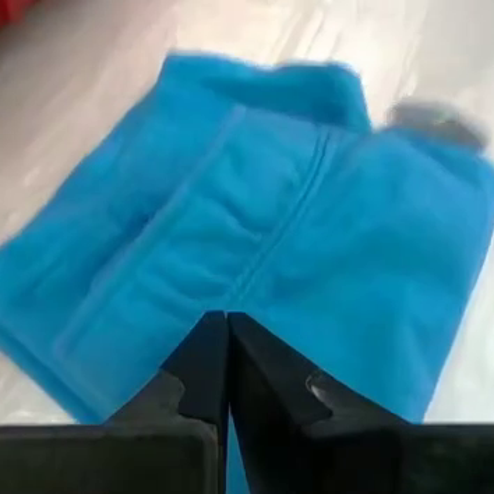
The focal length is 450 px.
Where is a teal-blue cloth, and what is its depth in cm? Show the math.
Position in the image: (272, 211)
Edge pixels: (10, 239), (490, 237)
Apparent size = √((490 - 10)² + (239 - 237)²) = 480 px
Actual size ≈ 18.4 cm
Depth = focal length · actual size / apparent size = 450 · 18.4 / 480 = 17.2 cm
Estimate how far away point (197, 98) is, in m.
0.220
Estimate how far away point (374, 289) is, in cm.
15.6
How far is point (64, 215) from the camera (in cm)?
18.8
